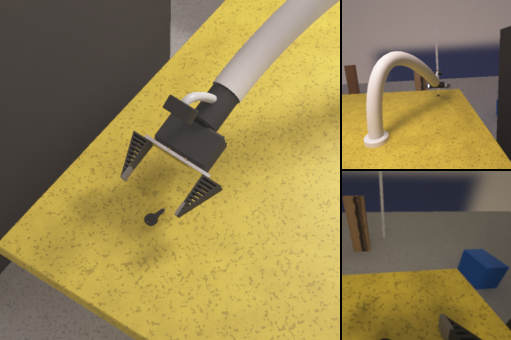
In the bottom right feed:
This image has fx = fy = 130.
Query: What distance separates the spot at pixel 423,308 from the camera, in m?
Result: 0.21
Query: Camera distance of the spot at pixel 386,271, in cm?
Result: 141
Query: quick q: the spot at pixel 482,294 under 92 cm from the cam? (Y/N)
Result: N
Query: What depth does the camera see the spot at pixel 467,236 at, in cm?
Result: 276
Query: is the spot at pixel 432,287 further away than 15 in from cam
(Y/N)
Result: N
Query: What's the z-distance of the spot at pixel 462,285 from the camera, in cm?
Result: 28
